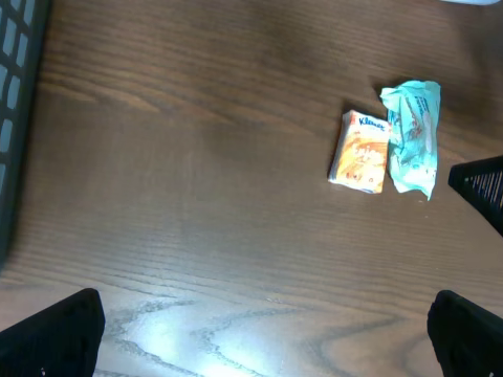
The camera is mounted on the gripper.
Q: More than 4 inches wide: is that true of the orange packet seen at (359, 162)? Reply YES or NO.
A: NO.
Q: Tell me how wide the teal packet seen at (411, 100) is. Use inches.
A: Best guess: 1.7 inches.
Q: How long is the orange packet seen at (359, 162) from one end to the other? Use inches.
A: I'd say 2.9 inches.
Q: I want to know how far the teal packet seen at (411, 100) is from the orange packet seen at (359, 162). Use inches.
A: The distance is about 3.2 inches.
Q: Work out how long the teal packet seen at (411, 100) is. Use inches.
A: Probably 4.4 inches.
